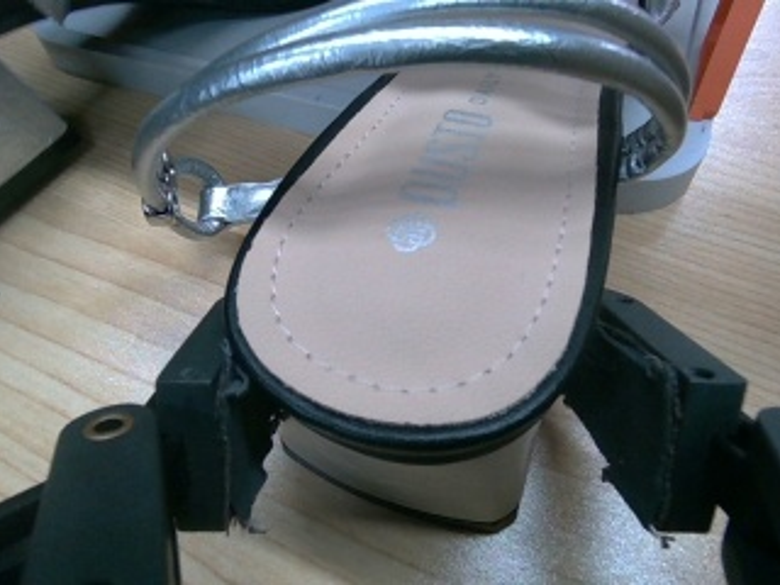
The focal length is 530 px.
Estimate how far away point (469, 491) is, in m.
0.086
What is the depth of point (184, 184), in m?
0.161
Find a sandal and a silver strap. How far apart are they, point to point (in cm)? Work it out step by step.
Sandal: pixel (415, 286), depth ≈ 7.3 cm
Silver strap: pixel (364, 35), depth ≈ 6.6 cm
Gap across the image ≈ 3.2 cm
Depth gap = 7.3 - 6.6 = 0.7 cm
Straight-line distance = √(gap across the image² + depth gap²) = √(3.2² + 0.7²) = 3.3 cm
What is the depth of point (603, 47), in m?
0.068
